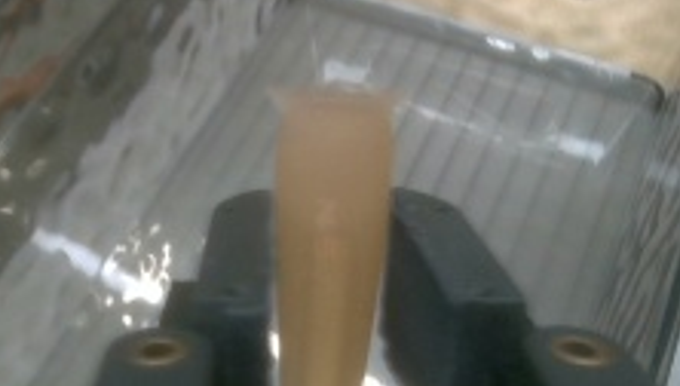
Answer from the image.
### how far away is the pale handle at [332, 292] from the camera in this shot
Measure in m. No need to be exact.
0.09 m

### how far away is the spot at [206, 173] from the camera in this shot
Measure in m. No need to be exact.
0.24 m

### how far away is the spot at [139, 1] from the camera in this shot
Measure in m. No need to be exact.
0.19 m

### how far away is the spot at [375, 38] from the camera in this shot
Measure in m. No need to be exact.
0.27 m

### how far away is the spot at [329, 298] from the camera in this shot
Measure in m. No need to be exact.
0.09 m

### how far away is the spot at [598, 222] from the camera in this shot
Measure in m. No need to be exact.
0.23 m

